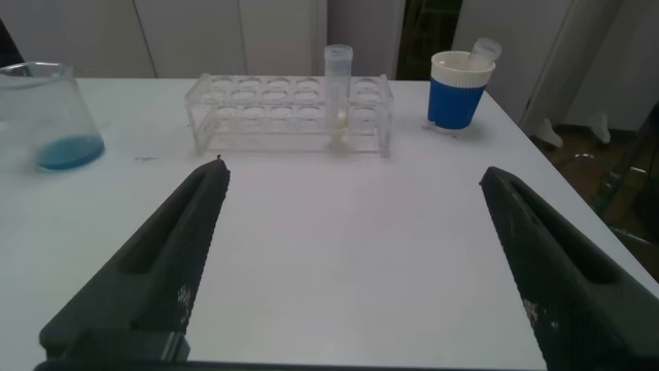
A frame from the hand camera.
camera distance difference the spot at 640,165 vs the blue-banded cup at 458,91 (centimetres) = 114.9
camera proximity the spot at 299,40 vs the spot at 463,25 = spot at 299,40
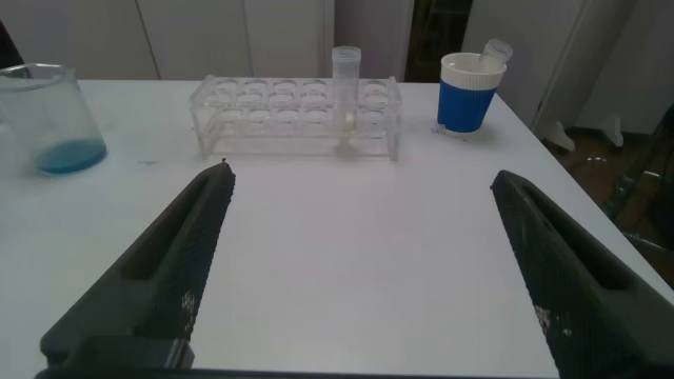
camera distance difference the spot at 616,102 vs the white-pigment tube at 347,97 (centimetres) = 132.9
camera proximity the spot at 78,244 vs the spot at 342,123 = spot at 78,244
